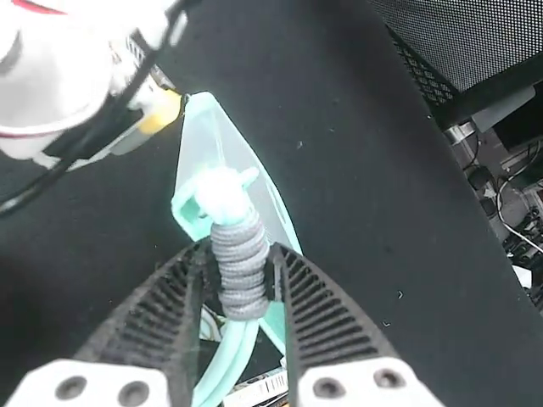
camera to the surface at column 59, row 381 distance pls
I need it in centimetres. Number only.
7.4
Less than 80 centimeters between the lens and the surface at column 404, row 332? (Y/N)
Y.
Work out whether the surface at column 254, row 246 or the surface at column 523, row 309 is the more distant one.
surface at column 523, row 309
